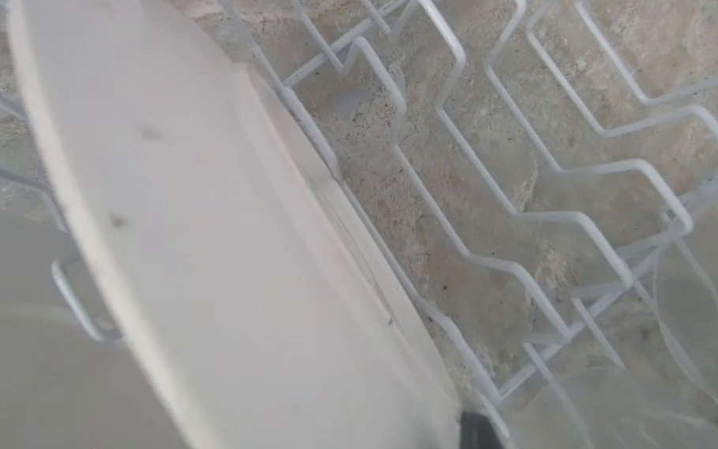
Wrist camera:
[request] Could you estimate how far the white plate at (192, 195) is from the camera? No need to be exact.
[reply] About 7 centimetres.
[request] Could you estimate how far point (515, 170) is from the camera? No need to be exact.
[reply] About 24 centimetres.
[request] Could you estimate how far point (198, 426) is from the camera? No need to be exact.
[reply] About 6 centimetres.
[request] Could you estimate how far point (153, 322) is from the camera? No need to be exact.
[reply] About 6 centimetres.
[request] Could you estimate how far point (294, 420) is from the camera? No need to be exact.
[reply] About 7 centimetres.
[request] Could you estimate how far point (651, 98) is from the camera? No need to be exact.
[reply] About 24 centimetres.
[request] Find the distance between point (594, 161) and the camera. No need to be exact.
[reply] About 24 centimetres.
